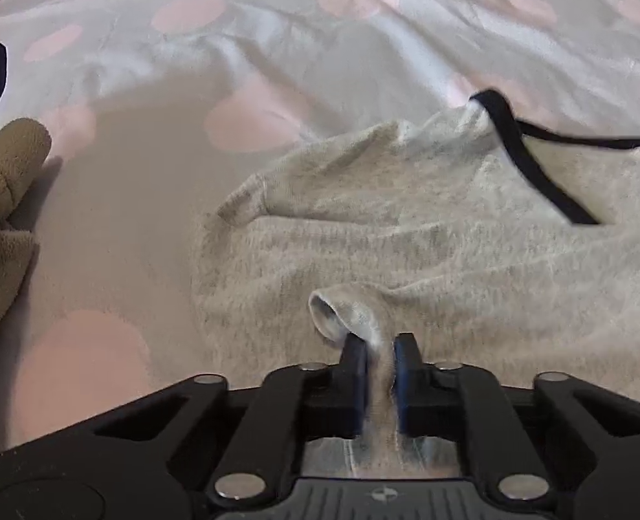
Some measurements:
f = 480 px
<question>What's the difference between how far the bed cover near column 316, row 13 is and how far point column 419, row 357 is from the camera? No need to be exact. Spell it out.</question>
<answer>twenty-two centimetres</answer>
<question>Out of the light grey T-shirt near column 510, row 252 and point column 176, row 156, which is closer in?</question>
<answer>the light grey T-shirt near column 510, row 252</answer>
<question>Now determine: point column 464, row 26 or the black-trimmed neckline near column 627, row 142, which is farther from the camera?</question>
<answer>point column 464, row 26</answer>
<question>What's the z-distance of point column 401, row 162 from the camera? No need to be exact. Spell it out.</question>
<answer>twenty-one centimetres</answer>
